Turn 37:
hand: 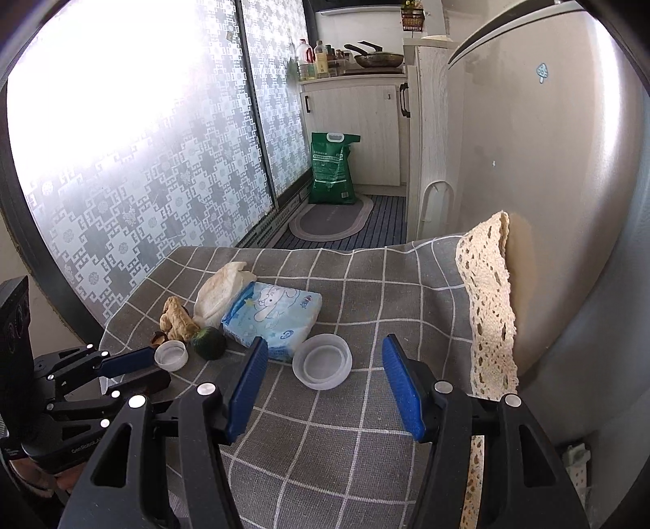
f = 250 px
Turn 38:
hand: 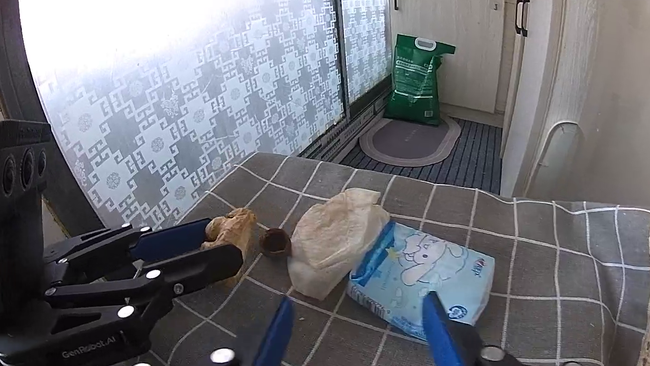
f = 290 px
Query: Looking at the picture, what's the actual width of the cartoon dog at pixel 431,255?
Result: 0.037 m
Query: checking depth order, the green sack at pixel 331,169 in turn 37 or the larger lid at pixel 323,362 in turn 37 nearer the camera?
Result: the larger lid
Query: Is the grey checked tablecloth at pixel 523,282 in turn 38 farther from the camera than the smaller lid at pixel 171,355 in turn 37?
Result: nope
